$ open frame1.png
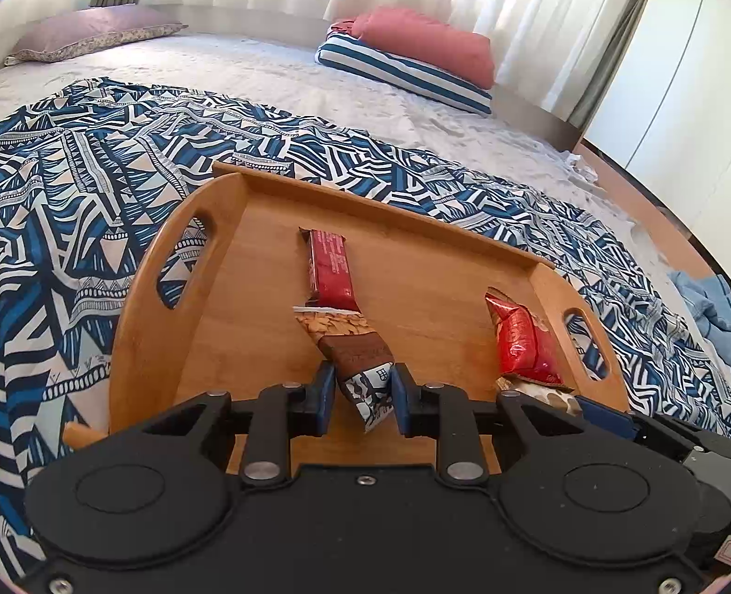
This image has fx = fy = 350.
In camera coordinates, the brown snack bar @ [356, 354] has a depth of 160 mm.
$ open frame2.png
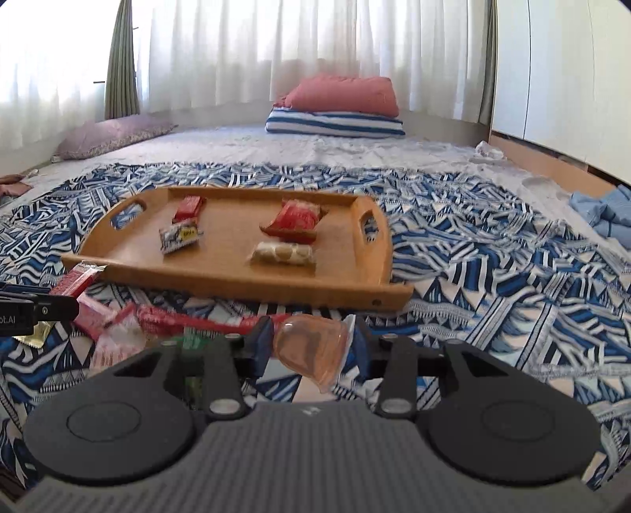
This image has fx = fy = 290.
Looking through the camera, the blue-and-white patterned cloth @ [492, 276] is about 291 mm away.
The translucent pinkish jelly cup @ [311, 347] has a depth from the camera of 135 mm.
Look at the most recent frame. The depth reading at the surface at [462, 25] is 1194 mm.
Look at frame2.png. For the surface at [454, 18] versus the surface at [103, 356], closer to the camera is the surface at [103, 356].
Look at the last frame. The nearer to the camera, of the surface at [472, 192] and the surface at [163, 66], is the surface at [472, 192].
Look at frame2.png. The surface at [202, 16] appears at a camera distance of 1251 mm.
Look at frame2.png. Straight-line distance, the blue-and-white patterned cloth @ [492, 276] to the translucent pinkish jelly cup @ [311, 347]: 259 mm.
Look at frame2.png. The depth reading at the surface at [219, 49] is 1377 mm.
